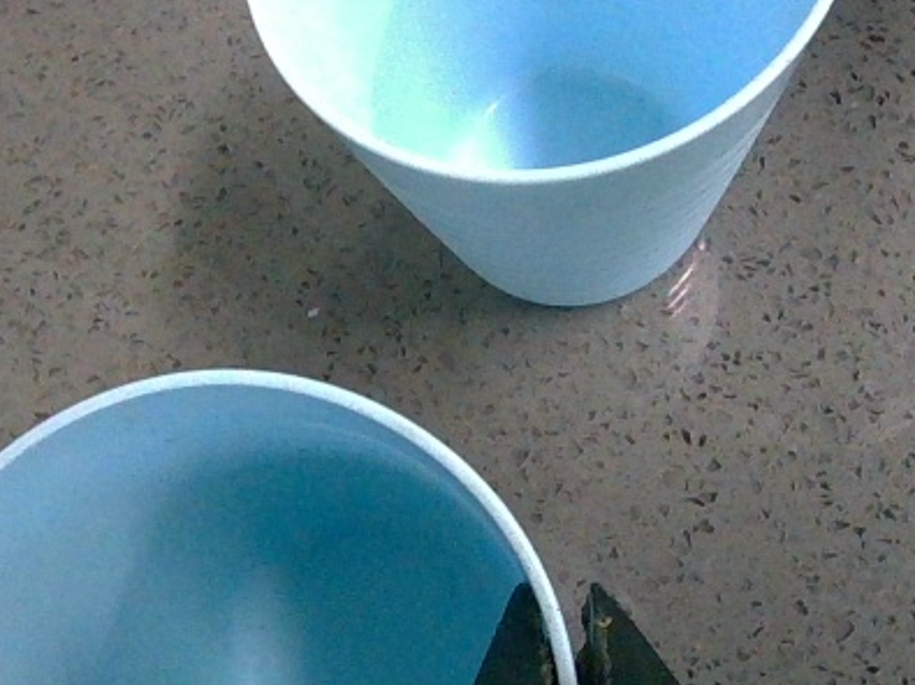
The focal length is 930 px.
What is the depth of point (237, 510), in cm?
13.7
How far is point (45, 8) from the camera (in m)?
0.228
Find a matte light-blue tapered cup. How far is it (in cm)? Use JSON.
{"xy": [547, 31], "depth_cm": 18.3}
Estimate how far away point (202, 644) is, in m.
0.149
